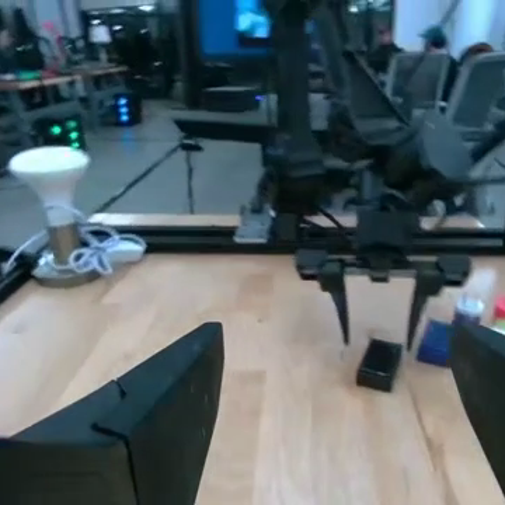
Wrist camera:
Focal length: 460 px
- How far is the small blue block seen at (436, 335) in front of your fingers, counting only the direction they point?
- Estimated 32.6 centimetres.
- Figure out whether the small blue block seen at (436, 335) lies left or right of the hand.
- Looks like right.
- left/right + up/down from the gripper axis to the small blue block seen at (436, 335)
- It's 14.1 centimetres right and 18.6 centimetres down in the gripper's frame.
